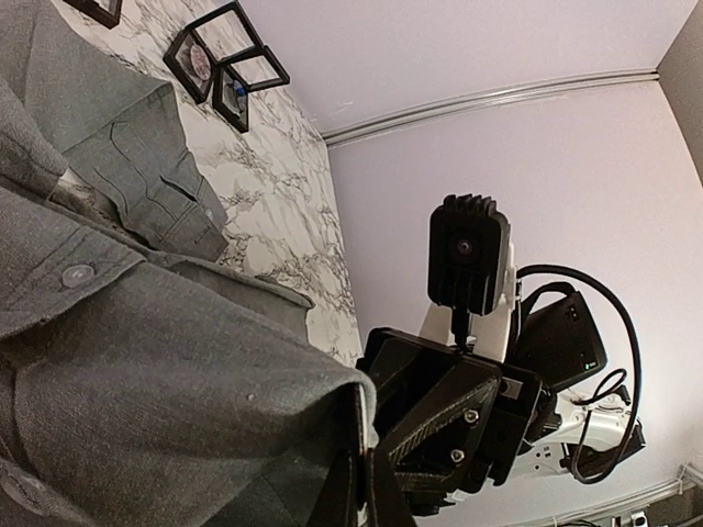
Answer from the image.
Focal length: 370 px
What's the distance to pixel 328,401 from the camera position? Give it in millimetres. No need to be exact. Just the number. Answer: 94
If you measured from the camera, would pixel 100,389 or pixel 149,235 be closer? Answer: pixel 100,389
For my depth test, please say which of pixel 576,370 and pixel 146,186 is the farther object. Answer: pixel 146,186
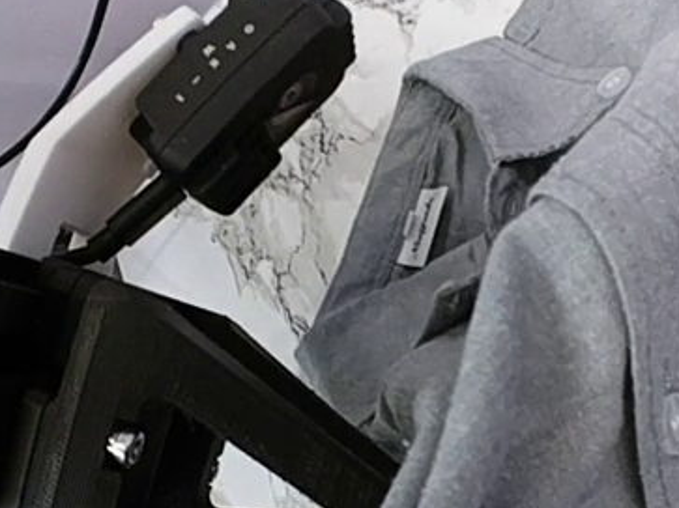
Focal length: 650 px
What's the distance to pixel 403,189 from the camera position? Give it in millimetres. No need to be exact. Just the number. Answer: 226
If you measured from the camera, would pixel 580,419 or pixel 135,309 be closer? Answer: pixel 135,309
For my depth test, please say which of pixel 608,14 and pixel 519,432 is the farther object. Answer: pixel 608,14
